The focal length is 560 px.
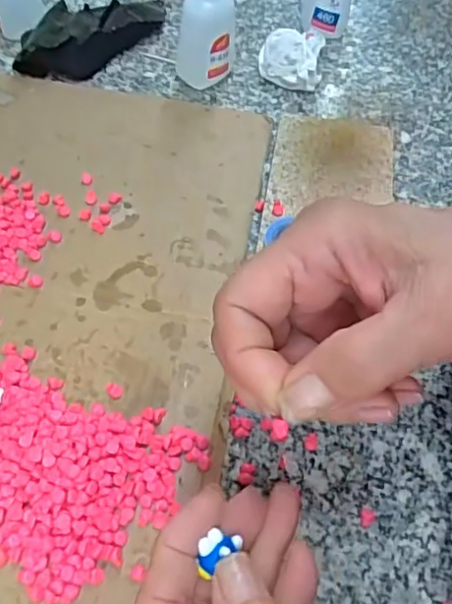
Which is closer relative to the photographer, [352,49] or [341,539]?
[341,539]

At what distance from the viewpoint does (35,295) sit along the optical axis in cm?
30.3

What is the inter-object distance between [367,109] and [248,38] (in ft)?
0.370

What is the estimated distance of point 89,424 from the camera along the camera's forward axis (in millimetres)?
260

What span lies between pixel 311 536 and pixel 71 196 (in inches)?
9.13

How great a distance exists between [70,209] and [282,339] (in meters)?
0.182

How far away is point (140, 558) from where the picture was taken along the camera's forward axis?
0.774 feet

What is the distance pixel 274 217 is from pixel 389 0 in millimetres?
275

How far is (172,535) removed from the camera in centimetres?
18.5

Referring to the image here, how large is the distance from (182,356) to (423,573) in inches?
5.87

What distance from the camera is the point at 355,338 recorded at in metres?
0.166

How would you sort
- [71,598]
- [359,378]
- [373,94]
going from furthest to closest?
[373,94] → [71,598] → [359,378]

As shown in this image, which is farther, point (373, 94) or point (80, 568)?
point (373, 94)

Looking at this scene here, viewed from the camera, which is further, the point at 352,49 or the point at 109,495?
the point at 352,49

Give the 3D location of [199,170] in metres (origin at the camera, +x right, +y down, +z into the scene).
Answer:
(-0.016, -0.083, 0.355)

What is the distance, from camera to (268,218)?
1.034ft

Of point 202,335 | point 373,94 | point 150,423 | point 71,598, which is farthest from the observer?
point 373,94

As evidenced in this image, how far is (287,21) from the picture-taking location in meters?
0.446

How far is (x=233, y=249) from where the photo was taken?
32.3cm

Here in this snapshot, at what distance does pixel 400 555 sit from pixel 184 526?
0.362 ft

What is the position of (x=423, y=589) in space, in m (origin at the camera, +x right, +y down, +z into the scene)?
(0.084, 0.123, 0.232)

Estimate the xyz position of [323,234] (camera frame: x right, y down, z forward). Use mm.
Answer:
(32, -22, 180)

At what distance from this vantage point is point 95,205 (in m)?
0.334
